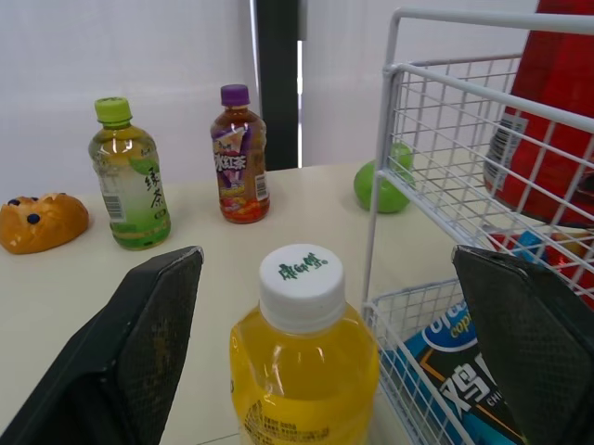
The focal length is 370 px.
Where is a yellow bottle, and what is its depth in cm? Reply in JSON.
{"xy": [303, 370], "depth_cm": 12.6}
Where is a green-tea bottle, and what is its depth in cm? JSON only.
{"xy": [130, 176], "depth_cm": 36.4}
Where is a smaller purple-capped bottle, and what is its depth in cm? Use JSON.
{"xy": [238, 158], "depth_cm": 40.6}
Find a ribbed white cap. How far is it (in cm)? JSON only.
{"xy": [301, 275], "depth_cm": 12.2}
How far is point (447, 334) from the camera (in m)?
0.209
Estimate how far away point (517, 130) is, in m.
0.150
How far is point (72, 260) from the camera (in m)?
0.389
